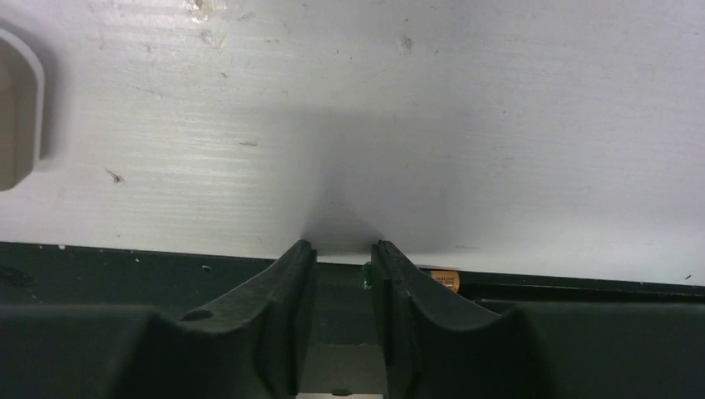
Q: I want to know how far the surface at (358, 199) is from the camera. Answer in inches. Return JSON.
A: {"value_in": 5.3}
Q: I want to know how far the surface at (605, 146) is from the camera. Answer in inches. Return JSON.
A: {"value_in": 4.8}
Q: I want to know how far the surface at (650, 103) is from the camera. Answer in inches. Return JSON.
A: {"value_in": 4.4}
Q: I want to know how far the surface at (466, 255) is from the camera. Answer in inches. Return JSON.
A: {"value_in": 6.2}
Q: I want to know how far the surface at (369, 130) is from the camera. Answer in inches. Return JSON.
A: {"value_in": 4.6}
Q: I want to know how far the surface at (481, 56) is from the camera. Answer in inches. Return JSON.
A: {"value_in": 4.0}
